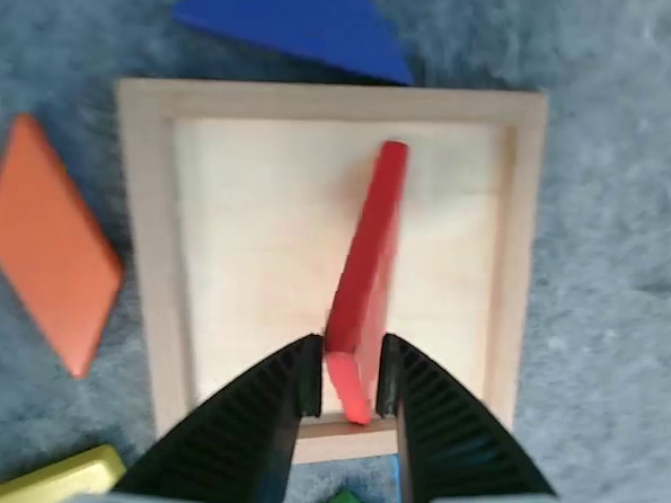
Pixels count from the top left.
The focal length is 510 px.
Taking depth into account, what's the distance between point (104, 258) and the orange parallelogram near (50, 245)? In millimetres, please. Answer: 14 mm
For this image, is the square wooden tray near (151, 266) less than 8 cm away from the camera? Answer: no
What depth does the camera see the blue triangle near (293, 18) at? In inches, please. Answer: 5.4 in
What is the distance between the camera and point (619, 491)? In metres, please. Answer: 0.209 m
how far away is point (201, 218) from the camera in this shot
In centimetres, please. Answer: 15.0 cm
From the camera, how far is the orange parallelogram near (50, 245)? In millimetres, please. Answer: 140 mm
